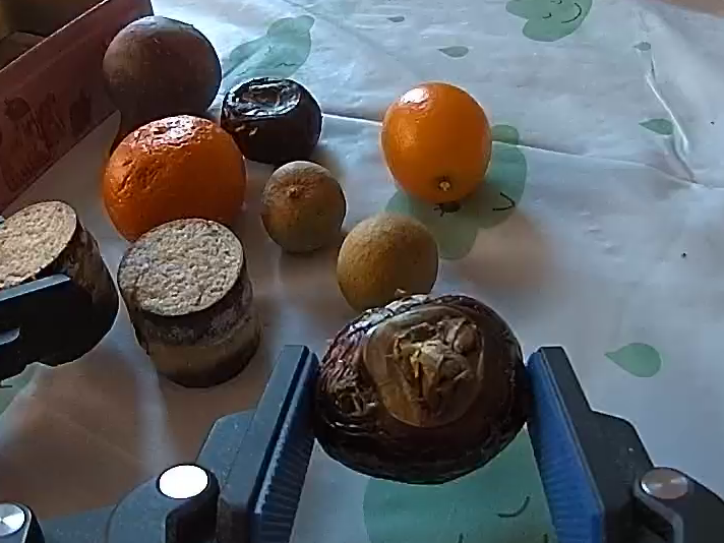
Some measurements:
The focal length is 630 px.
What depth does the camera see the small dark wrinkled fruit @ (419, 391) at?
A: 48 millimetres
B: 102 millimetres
B

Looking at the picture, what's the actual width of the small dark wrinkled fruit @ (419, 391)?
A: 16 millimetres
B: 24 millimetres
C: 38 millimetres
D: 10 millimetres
C

